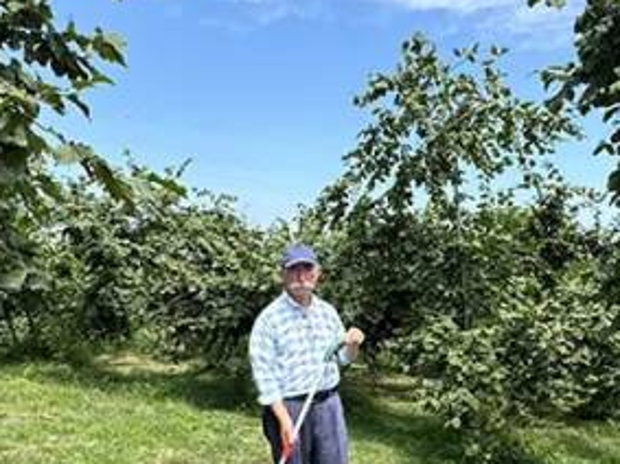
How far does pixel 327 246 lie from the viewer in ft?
38.0

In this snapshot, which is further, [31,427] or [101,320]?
[101,320]

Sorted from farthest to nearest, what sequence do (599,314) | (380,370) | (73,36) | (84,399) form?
(380,370), (84,399), (599,314), (73,36)

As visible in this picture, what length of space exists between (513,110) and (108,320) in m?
6.90

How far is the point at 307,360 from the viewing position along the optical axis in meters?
4.65

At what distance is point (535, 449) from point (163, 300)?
5.92 metres

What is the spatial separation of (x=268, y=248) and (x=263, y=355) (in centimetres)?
721

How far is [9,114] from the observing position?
2.89 m

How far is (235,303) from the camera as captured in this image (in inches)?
439

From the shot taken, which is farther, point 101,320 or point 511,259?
point 101,320

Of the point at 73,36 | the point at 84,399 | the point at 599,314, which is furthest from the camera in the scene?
the point at 84,399

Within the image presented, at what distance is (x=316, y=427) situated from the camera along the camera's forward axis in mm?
4634

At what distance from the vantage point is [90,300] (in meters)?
13.2

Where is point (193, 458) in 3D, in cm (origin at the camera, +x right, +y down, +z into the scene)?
(-99, 195, 721)

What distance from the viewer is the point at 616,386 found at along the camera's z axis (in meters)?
7.12

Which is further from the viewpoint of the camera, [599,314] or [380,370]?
[380,370]

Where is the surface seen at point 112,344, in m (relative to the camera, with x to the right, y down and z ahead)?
(-3.22, 1.86, 13.91)

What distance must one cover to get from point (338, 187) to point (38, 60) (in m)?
7.83

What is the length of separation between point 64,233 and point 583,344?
8461 millimetres

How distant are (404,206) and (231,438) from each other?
412cm

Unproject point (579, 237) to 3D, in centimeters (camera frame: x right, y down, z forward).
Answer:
(436, 10, 1366)

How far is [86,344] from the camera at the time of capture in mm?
13496

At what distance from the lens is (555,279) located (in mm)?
9912
